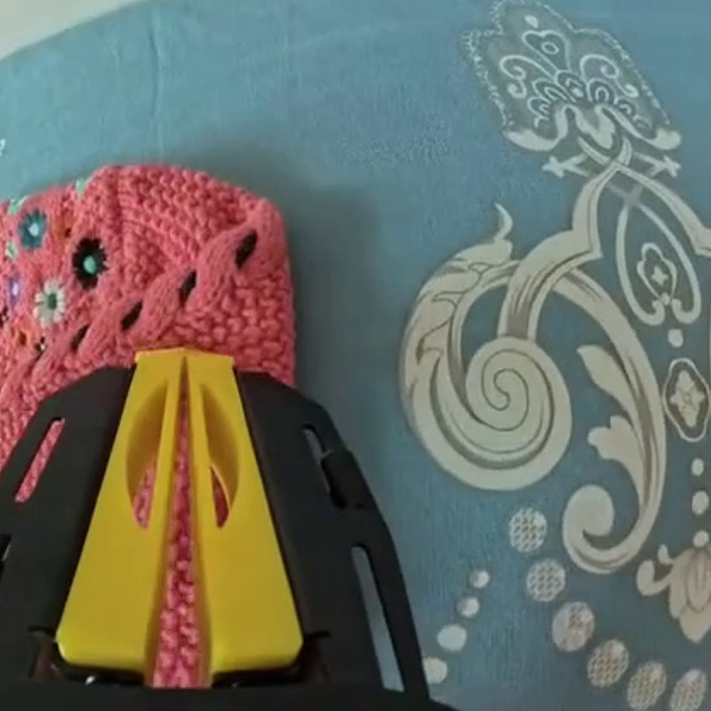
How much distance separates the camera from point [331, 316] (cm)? 22.6
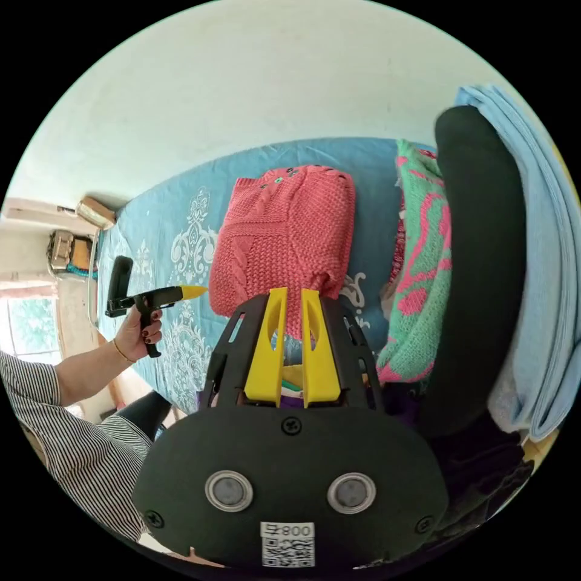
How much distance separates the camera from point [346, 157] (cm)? 35.7
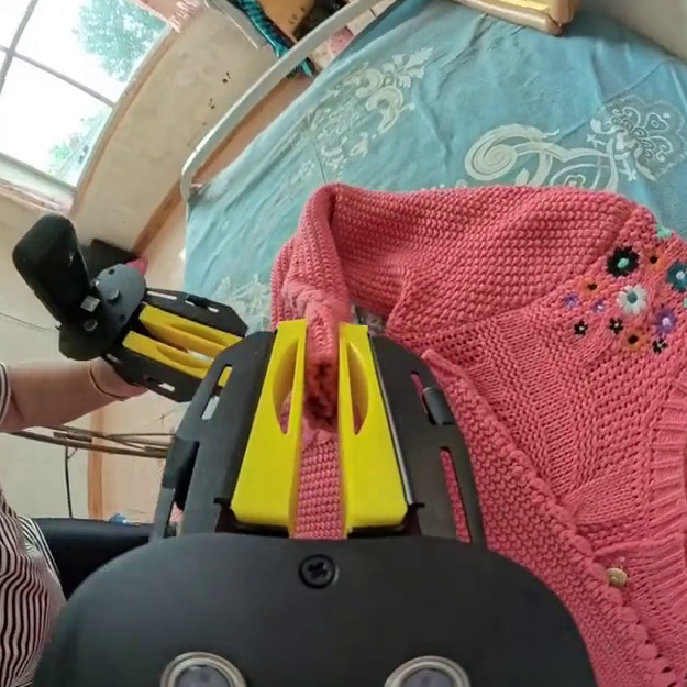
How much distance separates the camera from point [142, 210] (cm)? 270.5
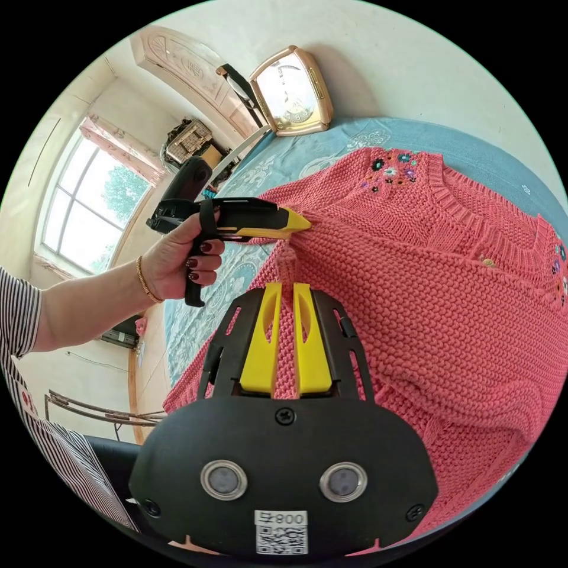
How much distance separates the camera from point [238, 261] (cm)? 37.6
